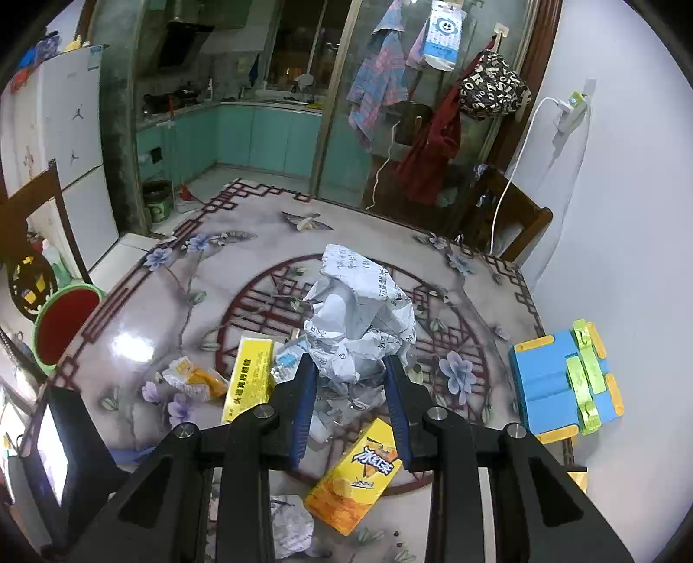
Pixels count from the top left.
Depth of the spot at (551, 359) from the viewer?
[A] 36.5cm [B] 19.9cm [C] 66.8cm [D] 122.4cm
[A] 36.5cm
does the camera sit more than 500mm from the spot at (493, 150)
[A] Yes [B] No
[A] Yes
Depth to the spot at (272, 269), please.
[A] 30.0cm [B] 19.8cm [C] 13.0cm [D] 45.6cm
[D] 45.6cm
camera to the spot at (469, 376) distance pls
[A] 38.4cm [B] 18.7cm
[A] 38.4cm
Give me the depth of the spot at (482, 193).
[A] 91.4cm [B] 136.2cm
[A] 91.4cm
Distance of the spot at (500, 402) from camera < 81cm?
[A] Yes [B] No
[A] Yes
